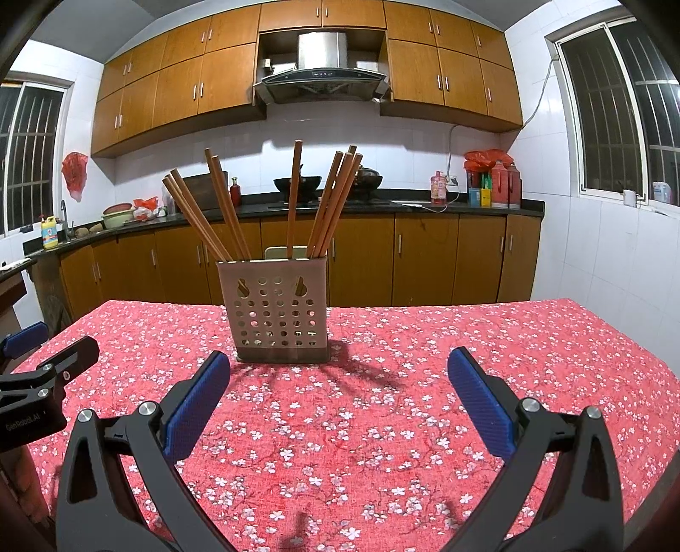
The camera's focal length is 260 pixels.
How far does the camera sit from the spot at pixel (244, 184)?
183.2 cm
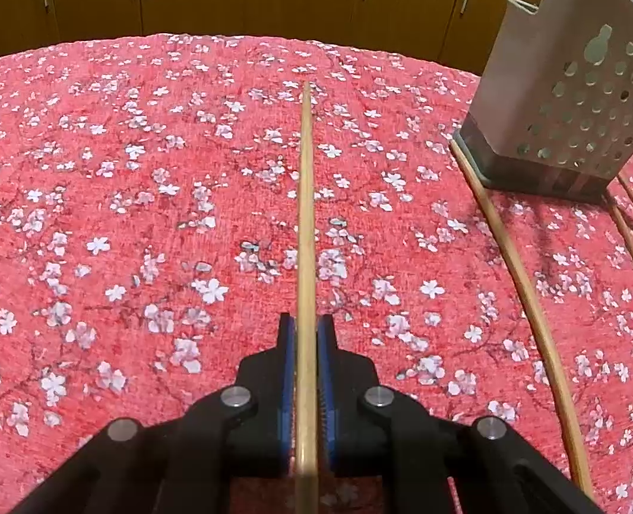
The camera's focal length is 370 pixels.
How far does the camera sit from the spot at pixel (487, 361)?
13.2 cm
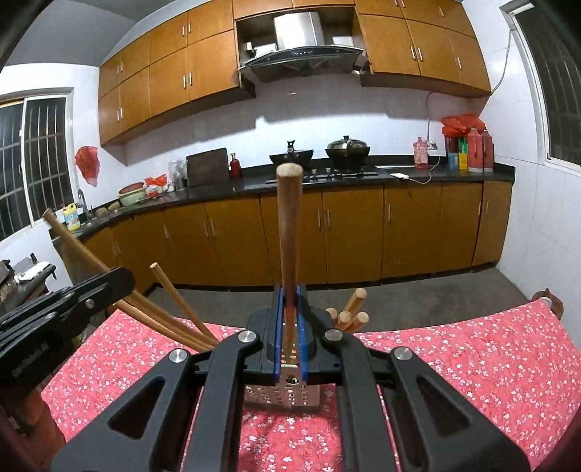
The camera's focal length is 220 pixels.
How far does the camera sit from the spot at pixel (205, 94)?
128.8 cm
